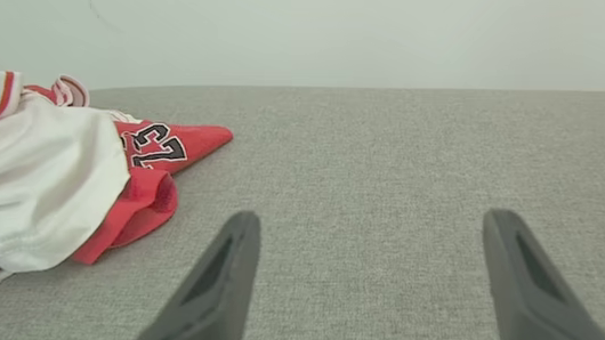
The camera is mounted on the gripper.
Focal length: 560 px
farther of point (397, 166) and point (182, 100) ... point (182, 100)
sensor-to-point (135, 18) distance ... 64.2 cm
point (460, 266) distance from viewpoint ... 24.9 cm
